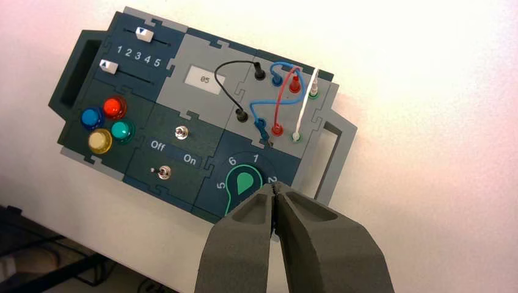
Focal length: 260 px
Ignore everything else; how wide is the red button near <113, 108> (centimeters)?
around 2.8 cm
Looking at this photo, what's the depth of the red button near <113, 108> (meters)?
around 0.335 m
